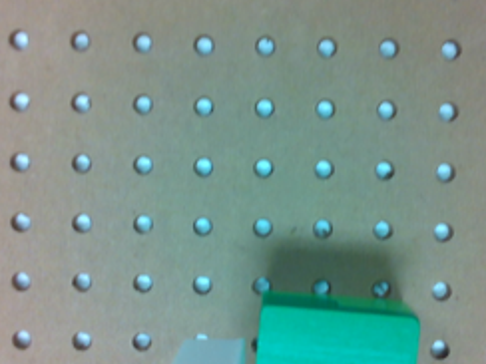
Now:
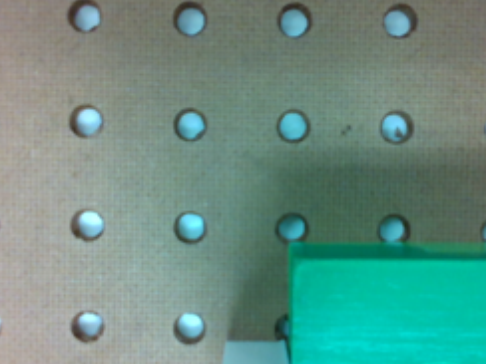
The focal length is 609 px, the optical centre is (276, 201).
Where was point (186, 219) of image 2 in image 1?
[199, 280]
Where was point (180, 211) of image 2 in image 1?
[196, 276]
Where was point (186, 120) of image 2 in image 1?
[200, 222]
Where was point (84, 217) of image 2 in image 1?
[140, 279]
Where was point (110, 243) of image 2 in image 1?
[156, 294]
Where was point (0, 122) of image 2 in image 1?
[93, 224]
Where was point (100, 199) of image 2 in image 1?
[150, 269]
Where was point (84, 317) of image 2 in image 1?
[140, 336]
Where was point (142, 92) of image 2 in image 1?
[175, 208]
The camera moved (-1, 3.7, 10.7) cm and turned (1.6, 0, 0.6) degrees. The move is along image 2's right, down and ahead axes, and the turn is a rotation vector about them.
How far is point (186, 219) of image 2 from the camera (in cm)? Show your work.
In image 1: (199, 280)
Lens distortion: small
With the camera's turn undone = (199, 280) rotated by (-1.6, 0, -0.6) degrees = (200, 298)
Disparity in y = 298 − 219 = 79 px
Pixels from centre = 298 − 201 = 97 px
Depth = (focal length × move down − pixels from centre × move ahead) ÷ disparity = (609 × 3.7 − 97 × 10.7) ÷ 79 = (2253.3 − 1037.9) ÷ 79 = 1215.4 ÷ 79 = 15.4 cm
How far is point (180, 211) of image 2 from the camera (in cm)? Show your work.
In image 1: (196, 276)
Lens distortion: small
With the camera's turn undone = (196, 276) rotated by (-1.6, 0, -0.6) degrees = (197, 294)
Disparity in y = 294 − 211 = 83 px
Pixels from centre = 294 − 201 = 93 px
Depth = (focal length × move down − pixels from centre × move ahead) ÷ disparity = (609 × 3.7 − 93 × 10.7) ÷ 83 = (2253.3 − 995.1) ÷ 83 = 1258.2 ÷ 83 = 15.2 cm
